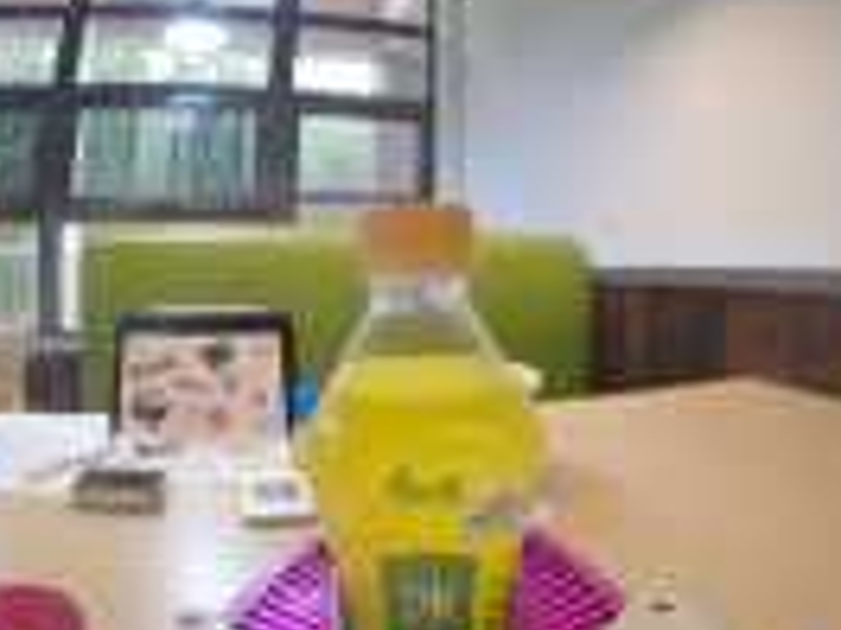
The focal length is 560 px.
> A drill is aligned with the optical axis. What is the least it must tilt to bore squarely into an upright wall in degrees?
4
